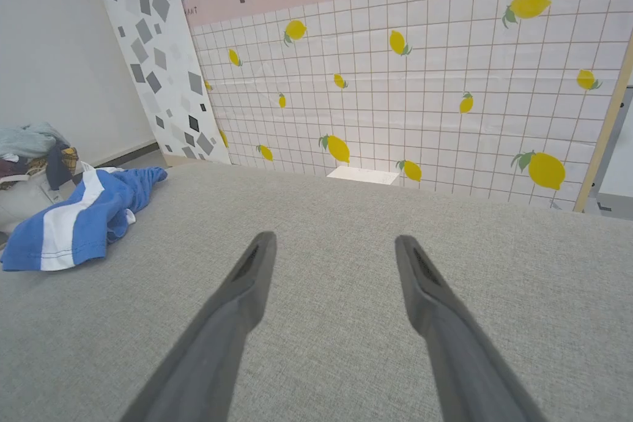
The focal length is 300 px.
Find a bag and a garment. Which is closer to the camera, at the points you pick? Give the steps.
Bag: at (10, 205), depth ≈ 115.0 cm
Garment: at (64, 235), depth ≈ 33.2 cm
Compare the depths: 33.2 < 115.0
Closer to the camera: garment
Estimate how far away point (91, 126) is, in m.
1.678
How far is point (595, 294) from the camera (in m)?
0.219
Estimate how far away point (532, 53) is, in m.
0.627
